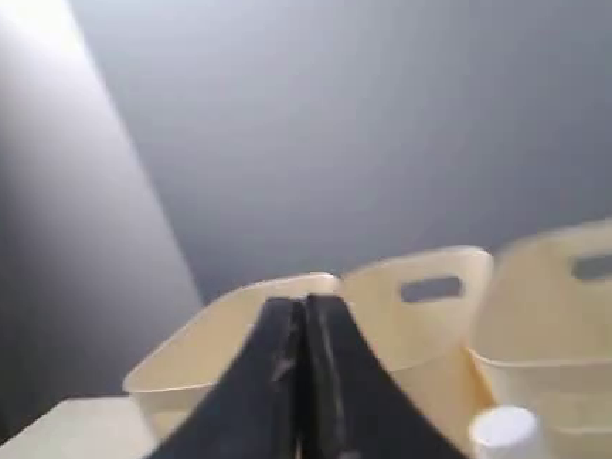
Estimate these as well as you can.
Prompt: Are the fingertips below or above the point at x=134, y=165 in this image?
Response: Below

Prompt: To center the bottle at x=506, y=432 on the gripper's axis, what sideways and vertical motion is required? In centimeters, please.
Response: Right: 11.4 centimeters, down: 20.9 centimeters

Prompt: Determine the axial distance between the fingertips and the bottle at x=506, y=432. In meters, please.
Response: 0.213 meters

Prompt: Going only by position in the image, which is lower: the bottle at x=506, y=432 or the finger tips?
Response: The bottle at x=506, y=432

